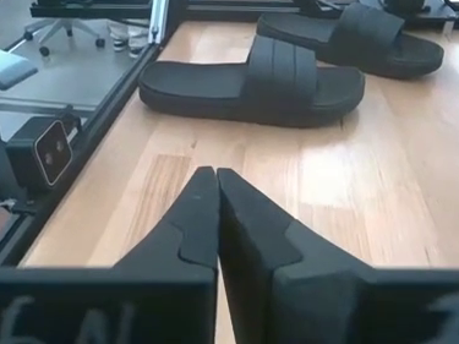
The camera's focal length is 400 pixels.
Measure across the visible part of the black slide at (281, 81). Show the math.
True size ≈ 23.3 cm
Opposite edges: (146, 68), (362, 90)
Apparent size = √((362 − 146)² + (90 − 68)²) = 217 px
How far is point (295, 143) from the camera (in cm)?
37.7
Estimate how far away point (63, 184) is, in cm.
33.8
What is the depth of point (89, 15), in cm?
74.0
